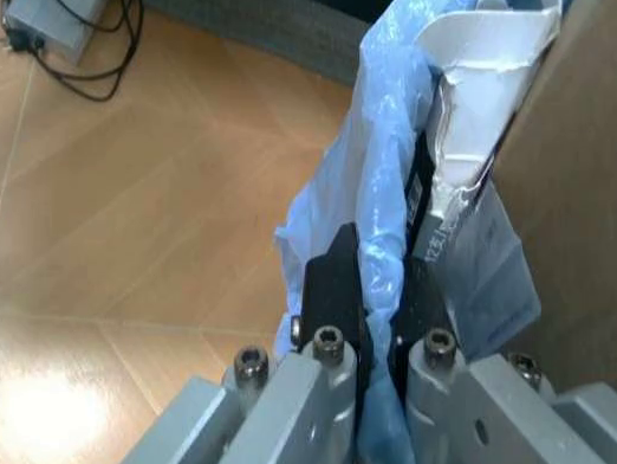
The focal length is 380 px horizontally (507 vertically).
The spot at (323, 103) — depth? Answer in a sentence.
Relative to the camera, the spot at (323, 103) sits at a depth of 46.2 inches.

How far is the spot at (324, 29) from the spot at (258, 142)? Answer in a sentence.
The vector from the spot at (324, 29) to the spot at (258, 142) has a length of 12.1 inches.

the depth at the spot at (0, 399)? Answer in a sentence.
The camera sees the spot at (0, 399) at a depth of 29.1 inches.

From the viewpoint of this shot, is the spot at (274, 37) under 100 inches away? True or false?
true

